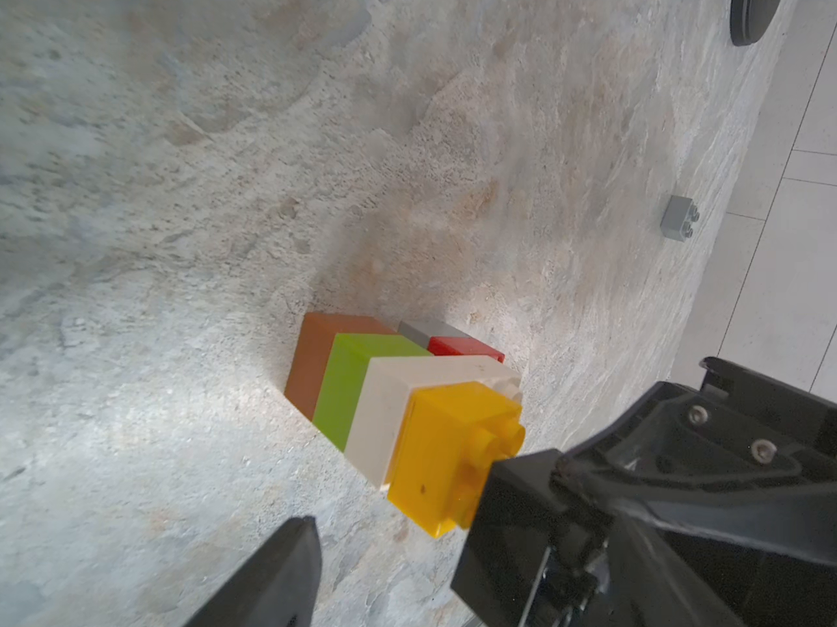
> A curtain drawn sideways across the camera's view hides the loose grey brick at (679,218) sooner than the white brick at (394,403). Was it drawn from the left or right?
right
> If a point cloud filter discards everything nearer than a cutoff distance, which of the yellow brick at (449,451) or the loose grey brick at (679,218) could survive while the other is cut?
the loose grey brick
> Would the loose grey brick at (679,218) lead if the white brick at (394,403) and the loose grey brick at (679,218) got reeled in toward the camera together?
no
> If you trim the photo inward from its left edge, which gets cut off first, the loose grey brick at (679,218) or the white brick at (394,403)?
the white brick
